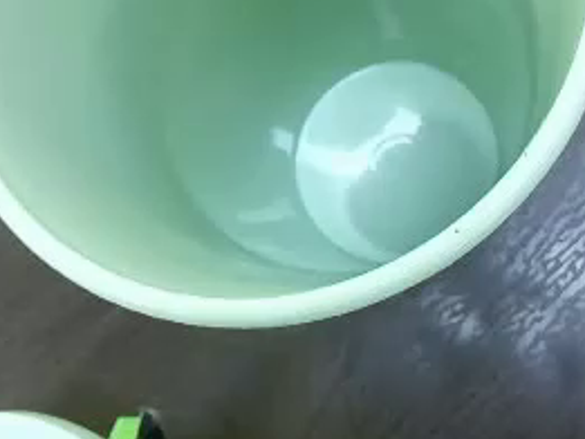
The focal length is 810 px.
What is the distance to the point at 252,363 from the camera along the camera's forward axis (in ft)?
0.816

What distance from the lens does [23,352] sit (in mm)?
256

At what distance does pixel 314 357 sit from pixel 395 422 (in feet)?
0.104

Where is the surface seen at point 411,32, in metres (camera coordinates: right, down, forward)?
(0.031, -0.049, 0.209)

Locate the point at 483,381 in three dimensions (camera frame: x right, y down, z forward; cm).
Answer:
(5.8, 5.1, 24.2)

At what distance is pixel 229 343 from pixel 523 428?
0.094 meters

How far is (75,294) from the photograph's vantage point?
0.256 metres

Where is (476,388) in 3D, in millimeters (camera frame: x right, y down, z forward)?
(56, 53, 242)

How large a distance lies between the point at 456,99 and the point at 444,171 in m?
0.021

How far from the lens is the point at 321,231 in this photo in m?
0.229

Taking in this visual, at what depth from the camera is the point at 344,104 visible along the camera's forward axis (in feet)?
0.754

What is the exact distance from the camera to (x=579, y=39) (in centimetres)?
9.4

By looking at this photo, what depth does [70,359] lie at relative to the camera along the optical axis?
25.4 cm

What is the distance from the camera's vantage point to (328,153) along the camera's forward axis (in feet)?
0.756

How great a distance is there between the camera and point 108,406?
0.252 metres
